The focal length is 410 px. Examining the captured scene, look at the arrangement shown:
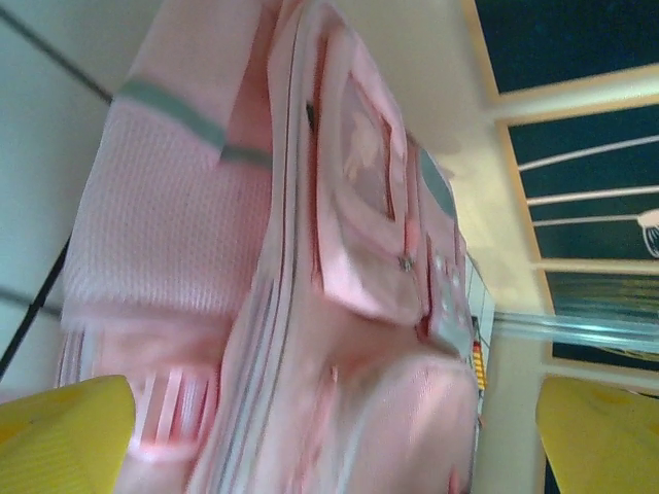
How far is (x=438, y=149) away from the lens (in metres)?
0.48

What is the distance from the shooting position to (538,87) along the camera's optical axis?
0.37 m

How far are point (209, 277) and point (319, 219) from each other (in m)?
0.05

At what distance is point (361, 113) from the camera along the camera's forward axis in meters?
0.24

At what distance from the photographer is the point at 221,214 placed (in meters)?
0.18

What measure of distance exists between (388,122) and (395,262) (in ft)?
0.33

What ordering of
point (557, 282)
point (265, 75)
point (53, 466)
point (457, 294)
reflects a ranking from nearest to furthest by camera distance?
point (53, 466)
point (265, 75)
point (457, 294)
point (557, 282)

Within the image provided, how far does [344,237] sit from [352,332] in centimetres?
4.6

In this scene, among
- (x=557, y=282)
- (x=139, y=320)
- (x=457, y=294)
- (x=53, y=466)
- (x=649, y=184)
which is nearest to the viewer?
(x=53, y=466)

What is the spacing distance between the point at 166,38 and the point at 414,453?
233 millimetres

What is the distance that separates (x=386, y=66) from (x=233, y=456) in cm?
36.1

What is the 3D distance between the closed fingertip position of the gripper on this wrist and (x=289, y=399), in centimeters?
7.1

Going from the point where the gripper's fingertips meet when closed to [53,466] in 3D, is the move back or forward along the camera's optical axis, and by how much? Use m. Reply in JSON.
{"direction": "back", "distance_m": 0.026}

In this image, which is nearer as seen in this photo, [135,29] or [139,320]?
[139,320]

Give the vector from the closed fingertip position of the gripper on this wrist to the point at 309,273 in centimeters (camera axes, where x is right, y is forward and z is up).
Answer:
(-0.9, 7.6, 2.4)

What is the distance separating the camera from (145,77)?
6.31 inches

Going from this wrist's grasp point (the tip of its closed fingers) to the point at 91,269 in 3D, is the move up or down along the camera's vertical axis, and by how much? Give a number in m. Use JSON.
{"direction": "up", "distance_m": 0.027}

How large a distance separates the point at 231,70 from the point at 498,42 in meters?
0.26

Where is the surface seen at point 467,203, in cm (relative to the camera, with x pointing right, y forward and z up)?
(19.3, 56.0, 6.4)

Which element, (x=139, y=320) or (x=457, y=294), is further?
(x=457, y=294)

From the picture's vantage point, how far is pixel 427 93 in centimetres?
40.6

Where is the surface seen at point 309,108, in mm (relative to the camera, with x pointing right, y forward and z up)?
(-8, 189, 66)

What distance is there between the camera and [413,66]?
38.1 cm

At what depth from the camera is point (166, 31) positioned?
17.2 centimetres

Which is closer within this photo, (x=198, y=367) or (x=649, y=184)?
(x=198, y=367)

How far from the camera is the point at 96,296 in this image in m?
0.14

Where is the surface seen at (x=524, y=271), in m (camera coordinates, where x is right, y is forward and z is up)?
(0.339, 0.697, -0.037)
